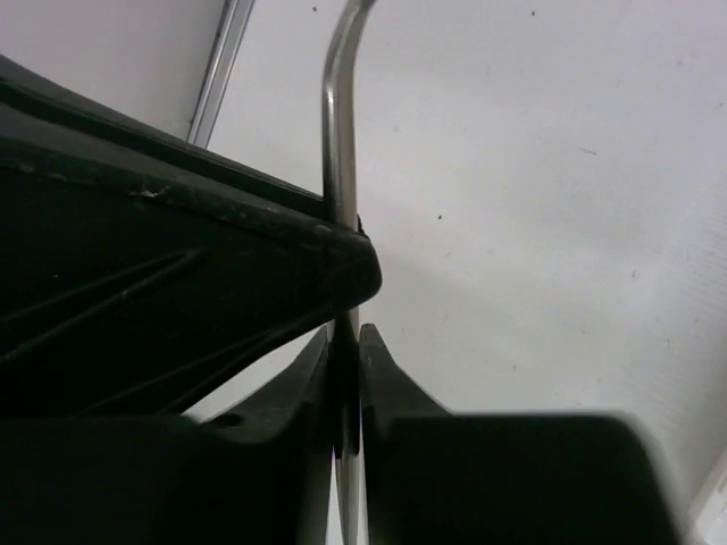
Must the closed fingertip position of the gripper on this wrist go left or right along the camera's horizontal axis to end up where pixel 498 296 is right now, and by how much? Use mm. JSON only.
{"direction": "right", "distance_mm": 97}

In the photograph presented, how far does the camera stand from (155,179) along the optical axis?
0.071 m

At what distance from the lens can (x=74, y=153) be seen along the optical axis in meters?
0.064

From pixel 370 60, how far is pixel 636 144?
22.7 centimetres

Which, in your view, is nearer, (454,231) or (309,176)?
(454,231)

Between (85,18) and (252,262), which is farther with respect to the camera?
(85,18)

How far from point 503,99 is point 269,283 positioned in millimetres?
286

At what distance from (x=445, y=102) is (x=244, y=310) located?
30.4cm

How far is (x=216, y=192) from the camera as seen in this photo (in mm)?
78

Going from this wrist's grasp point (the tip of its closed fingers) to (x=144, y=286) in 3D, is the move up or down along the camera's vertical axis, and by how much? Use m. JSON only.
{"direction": "up", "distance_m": 0.017}

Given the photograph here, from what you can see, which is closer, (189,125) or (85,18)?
(85,18)

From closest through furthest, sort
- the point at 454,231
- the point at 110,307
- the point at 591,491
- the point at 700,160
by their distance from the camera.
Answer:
the point at 591,491
the point at 110,307
the point at 700,160
the point at 454,231

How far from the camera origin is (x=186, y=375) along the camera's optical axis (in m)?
0.083

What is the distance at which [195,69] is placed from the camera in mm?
607

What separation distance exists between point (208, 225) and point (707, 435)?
28.0 centimetres

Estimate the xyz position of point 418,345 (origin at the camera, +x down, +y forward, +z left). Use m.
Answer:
(0.053, 0.344, -0.040)

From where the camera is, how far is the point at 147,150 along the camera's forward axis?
0.258 feet

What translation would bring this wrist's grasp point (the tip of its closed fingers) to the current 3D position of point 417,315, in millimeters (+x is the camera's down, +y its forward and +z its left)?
(11, 196, -45)

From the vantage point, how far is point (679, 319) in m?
0.249

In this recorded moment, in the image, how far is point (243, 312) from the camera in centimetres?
8.7

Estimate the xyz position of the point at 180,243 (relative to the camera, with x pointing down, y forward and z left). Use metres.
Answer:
(-0.006, 0.076, 0.032)

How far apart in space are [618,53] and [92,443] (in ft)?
1.104

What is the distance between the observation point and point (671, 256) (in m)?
0.253

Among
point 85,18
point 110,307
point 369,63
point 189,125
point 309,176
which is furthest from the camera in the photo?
point 189,125

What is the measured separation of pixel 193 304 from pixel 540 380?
10.33 inches

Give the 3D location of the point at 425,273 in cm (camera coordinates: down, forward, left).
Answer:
(-0.2, 34.4, -4.5)

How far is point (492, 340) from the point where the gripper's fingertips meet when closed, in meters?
0.188
